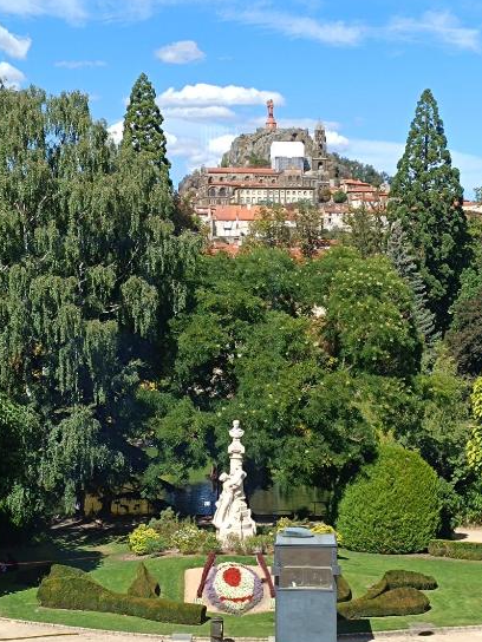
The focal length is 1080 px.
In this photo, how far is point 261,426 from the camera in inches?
1552

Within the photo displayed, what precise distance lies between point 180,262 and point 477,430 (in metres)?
14.0

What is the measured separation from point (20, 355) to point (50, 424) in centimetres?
270

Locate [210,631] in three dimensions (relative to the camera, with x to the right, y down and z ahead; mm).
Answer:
(-773, 7980, 27428)

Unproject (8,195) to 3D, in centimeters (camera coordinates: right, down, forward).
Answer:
(-814, -441, 3806)

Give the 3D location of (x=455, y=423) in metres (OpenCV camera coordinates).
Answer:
(8.68, 4.14, 43.45)

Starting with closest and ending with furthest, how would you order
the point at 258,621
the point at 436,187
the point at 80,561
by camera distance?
the point at 258,621, the point at 80,561, the point at 436,187

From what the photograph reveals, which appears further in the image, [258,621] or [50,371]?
[50,371]

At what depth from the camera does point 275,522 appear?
4177 cm

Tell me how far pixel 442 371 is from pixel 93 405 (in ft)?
67.5

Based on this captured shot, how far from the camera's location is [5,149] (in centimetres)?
3827

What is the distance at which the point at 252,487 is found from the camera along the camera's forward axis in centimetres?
4388

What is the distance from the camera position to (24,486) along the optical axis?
116 ft

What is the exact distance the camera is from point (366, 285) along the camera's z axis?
138 ft

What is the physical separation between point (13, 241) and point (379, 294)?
46.6ft

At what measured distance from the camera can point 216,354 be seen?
137ft

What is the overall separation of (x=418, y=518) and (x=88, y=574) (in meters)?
12.3

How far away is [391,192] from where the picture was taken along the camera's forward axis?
7518cm

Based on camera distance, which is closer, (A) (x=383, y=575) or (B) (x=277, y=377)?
(A) (x=383, y=575)

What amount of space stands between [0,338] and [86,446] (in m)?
4.84

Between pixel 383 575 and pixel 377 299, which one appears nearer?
pixel 383 575

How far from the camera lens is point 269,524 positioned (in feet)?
135

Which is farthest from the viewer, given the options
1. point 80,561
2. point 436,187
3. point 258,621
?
point 436,187
